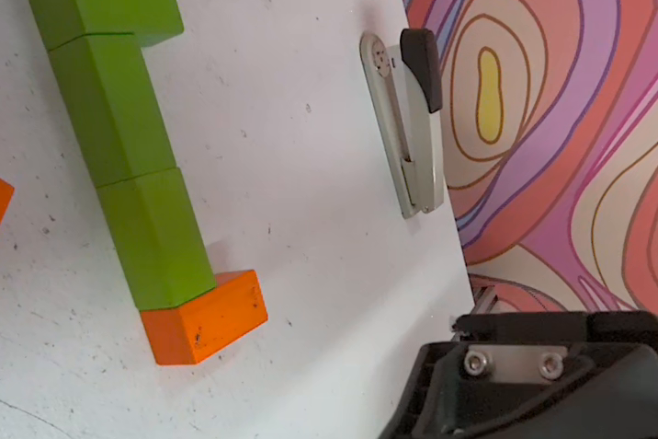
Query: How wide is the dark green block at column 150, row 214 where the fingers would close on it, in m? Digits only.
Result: 0.040
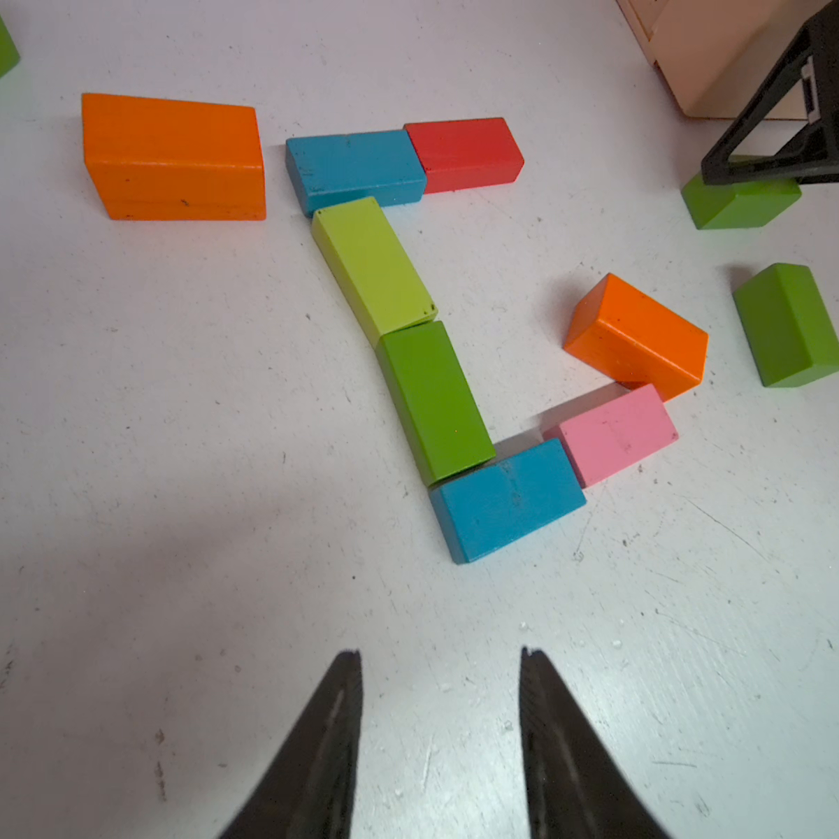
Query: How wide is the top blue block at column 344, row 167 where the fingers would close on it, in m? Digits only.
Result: 0.031
